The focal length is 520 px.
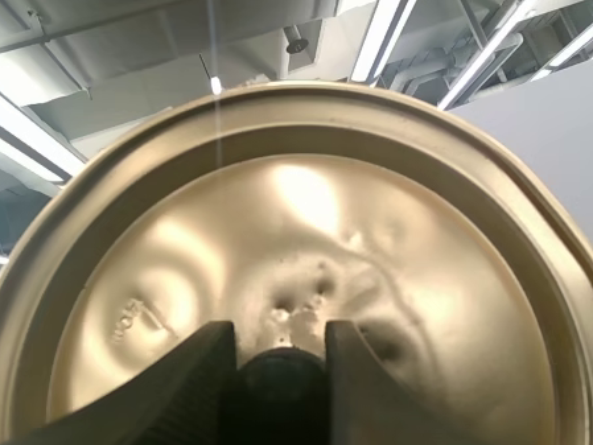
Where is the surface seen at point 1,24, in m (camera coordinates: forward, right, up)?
(1.664, -0.926, 0.627)

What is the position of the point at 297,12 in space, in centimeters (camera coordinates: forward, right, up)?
(199.1, 0.7, 82.0)

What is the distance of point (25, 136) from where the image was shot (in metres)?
1.54

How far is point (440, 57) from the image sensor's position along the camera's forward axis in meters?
3.25

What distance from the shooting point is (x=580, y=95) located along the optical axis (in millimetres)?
588

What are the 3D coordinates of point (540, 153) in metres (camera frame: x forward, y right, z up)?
(0.569, 0.280, 0.079)

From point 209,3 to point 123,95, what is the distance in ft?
2.77

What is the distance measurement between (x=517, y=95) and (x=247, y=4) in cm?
150.3

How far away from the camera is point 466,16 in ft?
9.25

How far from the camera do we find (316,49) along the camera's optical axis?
8.652ft

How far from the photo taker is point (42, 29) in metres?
1.73

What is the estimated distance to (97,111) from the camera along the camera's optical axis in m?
2.54

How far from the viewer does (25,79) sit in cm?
195.2

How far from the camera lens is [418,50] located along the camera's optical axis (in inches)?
119.57
